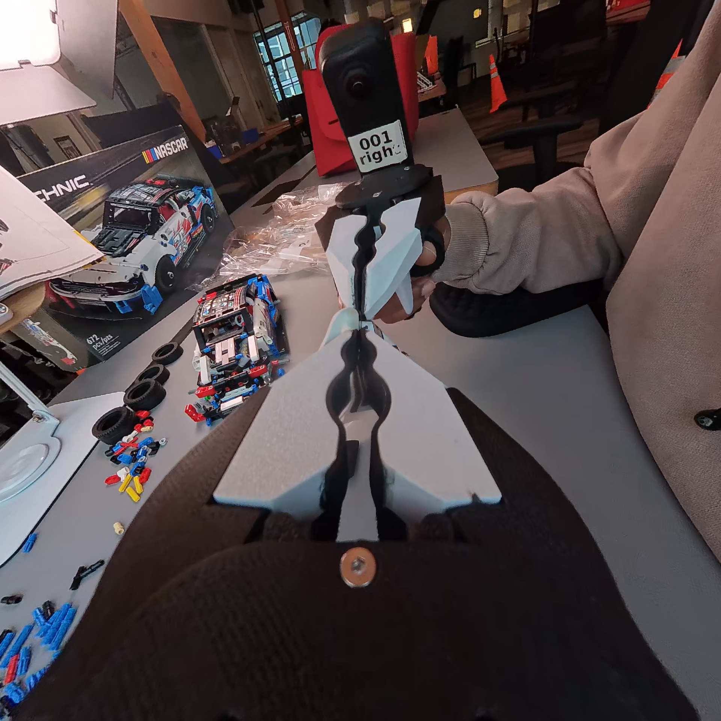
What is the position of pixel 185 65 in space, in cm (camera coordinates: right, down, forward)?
(-244.6, -411.3, 422.3)

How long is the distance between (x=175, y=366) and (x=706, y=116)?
23.55 inches

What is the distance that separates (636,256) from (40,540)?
0.600 meters

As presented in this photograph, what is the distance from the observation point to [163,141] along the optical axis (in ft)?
1.790

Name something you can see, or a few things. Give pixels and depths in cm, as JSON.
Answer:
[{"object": "sheet", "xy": [344, 317], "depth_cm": 14.8}, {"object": "open booklet", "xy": [35, 241], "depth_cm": 39.3}, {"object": "grey table", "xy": [488, 389], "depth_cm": 28.8}, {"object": "half-built lego car", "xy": [238, 343], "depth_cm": 39.1}]

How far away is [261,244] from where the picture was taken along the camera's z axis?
23.73 inches

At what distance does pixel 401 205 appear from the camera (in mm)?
201

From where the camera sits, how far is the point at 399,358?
0.363ft

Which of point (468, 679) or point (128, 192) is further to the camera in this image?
point (128, 192)

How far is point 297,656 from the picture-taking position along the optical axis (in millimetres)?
41

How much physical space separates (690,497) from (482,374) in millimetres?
159

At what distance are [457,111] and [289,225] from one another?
1.212 meters

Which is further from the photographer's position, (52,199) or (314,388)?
(52,199)

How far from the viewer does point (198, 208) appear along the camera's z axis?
618mm

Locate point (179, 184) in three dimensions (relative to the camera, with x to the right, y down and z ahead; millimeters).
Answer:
(-347, -337, 580)

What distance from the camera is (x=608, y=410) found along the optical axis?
0.803ft

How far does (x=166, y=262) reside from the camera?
58.4 centimetres

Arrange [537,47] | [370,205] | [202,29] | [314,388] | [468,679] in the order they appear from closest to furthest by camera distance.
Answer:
1. [468,679]
2. [314,388]
3. [370,205]
4. [537,47]
5. [202,29]
